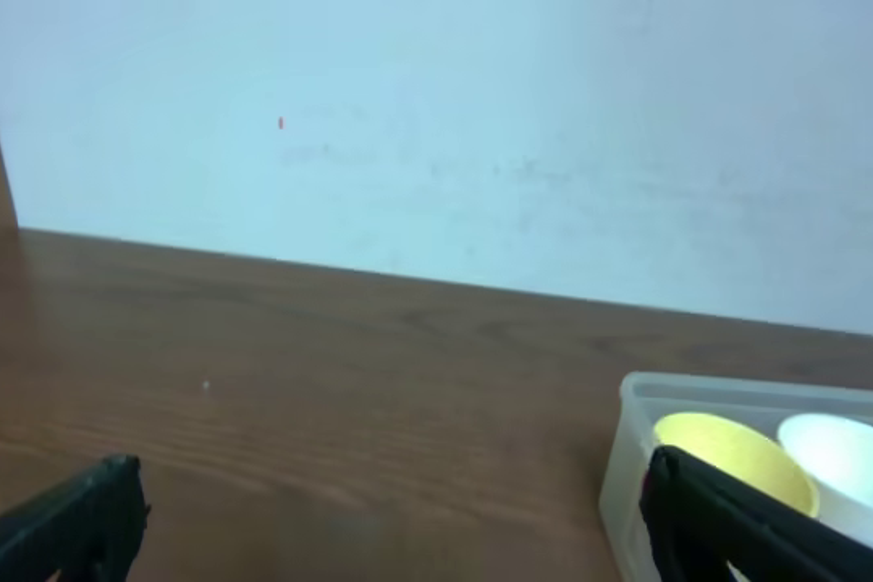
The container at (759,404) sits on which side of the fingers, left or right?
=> The answer is right.
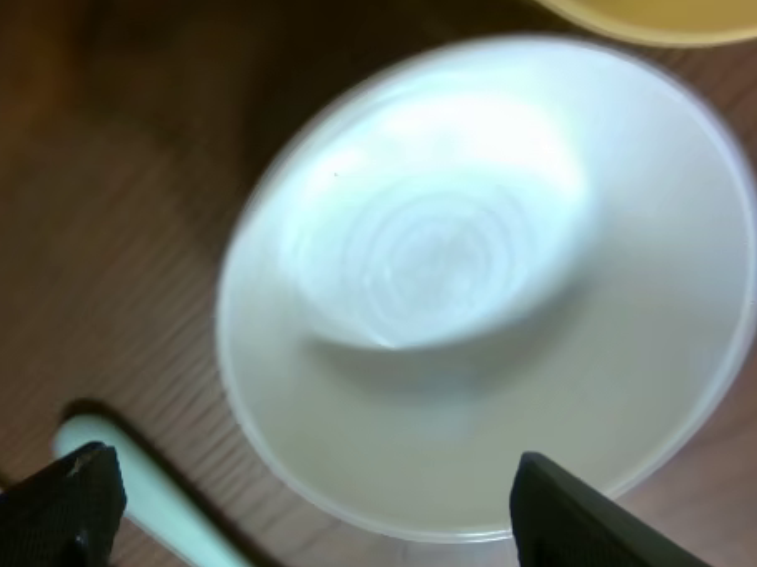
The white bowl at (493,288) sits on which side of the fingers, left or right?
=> The answer is right.
